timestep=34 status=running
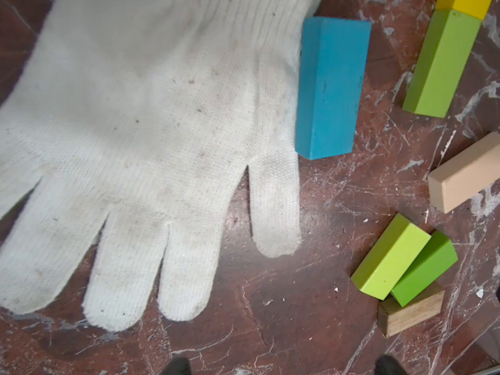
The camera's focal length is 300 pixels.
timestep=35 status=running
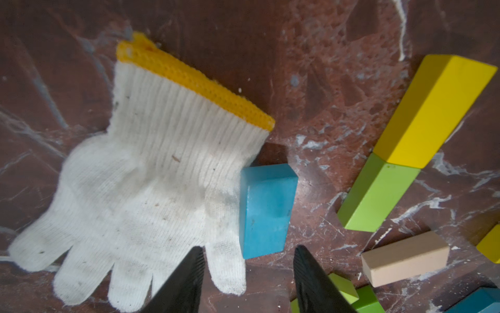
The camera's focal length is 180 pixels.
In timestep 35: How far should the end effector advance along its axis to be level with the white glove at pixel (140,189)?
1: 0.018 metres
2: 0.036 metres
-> 1: 0.018 metres
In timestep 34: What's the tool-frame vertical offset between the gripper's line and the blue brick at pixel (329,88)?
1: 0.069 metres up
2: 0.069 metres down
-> 1: 0.069 metres up
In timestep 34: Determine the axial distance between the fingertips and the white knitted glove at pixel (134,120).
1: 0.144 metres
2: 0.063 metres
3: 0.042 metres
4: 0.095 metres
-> 2: 0.063 metres
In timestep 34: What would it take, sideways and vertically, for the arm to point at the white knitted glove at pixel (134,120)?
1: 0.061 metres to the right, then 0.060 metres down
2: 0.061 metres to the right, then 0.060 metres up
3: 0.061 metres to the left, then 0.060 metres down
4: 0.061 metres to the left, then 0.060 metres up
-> 4: 0.061 metres to the left, then 0.060 metres up
